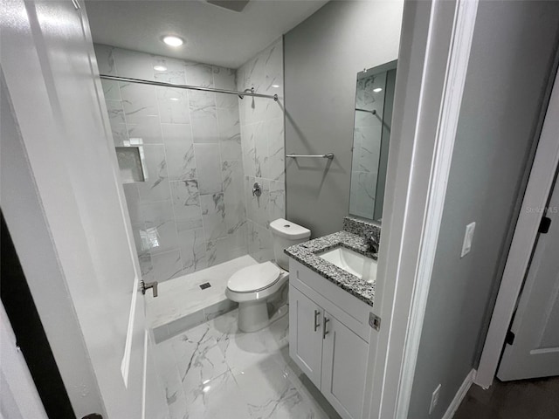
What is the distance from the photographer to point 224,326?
79.0 inches

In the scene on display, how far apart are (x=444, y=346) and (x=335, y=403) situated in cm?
64

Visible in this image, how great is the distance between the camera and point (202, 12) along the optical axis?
146cm

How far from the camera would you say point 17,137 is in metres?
0.25

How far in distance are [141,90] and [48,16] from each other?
81.0 inches

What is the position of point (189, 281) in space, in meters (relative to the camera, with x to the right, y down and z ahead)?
(-0.99, 0.80, 2.53)

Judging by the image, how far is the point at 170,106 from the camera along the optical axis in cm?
223

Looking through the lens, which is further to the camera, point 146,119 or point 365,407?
point 146,119

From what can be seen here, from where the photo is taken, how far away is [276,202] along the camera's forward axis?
225cm

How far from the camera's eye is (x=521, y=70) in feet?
2.55

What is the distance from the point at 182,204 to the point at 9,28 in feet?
7.75

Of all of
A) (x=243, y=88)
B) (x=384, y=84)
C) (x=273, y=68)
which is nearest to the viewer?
(x=384, y=84)

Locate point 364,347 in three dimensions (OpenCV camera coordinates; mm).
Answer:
(359, 584, 966)

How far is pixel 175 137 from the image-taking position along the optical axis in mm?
2303

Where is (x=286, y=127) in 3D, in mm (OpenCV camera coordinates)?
(56, -693, 1943)

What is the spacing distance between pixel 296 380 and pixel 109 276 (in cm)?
150

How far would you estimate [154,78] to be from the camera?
2.11 m

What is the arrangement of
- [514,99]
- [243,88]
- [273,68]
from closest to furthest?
[514,99], [273,68], [243,88]

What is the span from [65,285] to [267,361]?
5.55 ft

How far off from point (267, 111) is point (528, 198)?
1.87 meters

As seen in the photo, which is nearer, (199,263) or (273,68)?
(273,68)

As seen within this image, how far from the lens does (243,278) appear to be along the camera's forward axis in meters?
1.86

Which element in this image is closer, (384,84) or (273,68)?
(384,84)
